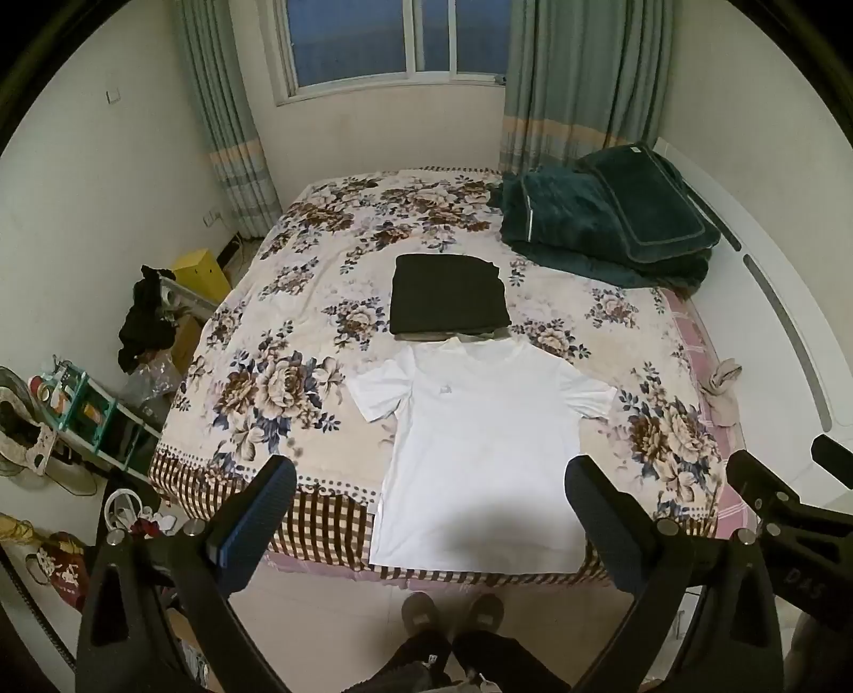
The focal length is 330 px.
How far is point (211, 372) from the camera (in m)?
0.897
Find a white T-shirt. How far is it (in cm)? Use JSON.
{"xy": [475, 453], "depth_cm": 73.7}
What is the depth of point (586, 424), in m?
0.773
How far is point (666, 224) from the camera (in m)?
0.869
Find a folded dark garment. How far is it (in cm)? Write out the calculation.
Position in the image: (448, 293)
Opposite edges: (391, 297), (505, 297)
Span in pixels = 505 - 391 = 114 px
True span: about 31.1 cm
Distance from the camera = focal length * true span / span in pixels = 330 * 31.1 / 114 = 90.0 cm
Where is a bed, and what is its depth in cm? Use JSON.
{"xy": [256, 384], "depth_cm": 85.5}
